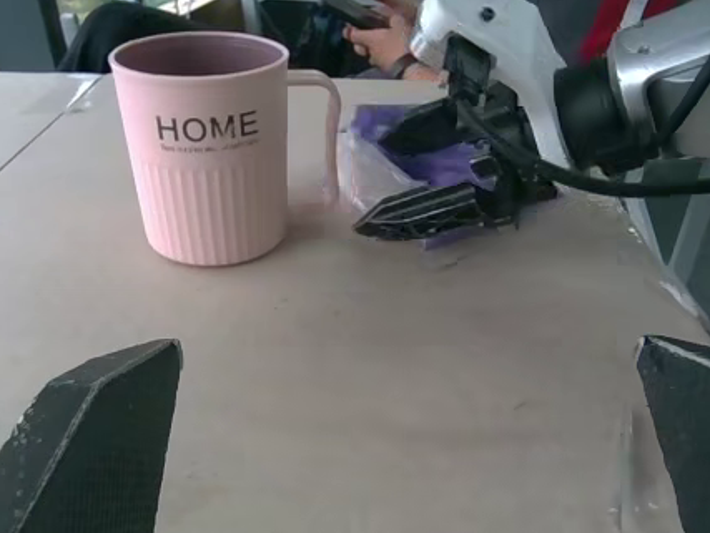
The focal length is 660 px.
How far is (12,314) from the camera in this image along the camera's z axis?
1.042 ft

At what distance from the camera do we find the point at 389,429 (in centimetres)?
25.7

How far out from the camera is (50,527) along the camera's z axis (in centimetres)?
6.0

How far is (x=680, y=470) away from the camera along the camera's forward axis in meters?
0.09

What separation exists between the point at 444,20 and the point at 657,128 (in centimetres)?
10.6

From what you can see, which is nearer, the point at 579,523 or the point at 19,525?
the point at 19,525

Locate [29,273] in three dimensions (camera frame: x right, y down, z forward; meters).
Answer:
(-0.174, 0.004, 0.349)

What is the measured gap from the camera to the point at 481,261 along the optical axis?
0.36 metres

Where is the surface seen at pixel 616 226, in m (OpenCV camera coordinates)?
(0.161, -0.024, 0.406)

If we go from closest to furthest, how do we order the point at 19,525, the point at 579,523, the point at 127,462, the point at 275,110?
the point at 19,525, the point at 127,462, the point at 579,523, the point at 275,110

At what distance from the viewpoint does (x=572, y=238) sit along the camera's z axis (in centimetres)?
39.1

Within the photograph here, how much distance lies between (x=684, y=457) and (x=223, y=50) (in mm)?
347

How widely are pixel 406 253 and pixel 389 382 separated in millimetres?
107

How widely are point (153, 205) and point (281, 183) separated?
2.67 inches

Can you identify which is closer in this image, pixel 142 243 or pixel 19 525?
pixel 19 525

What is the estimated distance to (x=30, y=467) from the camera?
0.203ft

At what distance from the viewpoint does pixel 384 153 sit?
0.41 meters

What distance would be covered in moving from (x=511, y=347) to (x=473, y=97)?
11.7cm

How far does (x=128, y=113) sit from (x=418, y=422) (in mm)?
202

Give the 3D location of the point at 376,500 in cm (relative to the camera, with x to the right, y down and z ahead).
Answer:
(0.8, 8.4, 22.8)

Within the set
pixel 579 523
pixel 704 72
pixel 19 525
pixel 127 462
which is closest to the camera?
pixel 19 525

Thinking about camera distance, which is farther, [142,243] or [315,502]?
[142,243]

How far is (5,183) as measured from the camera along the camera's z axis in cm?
44.8
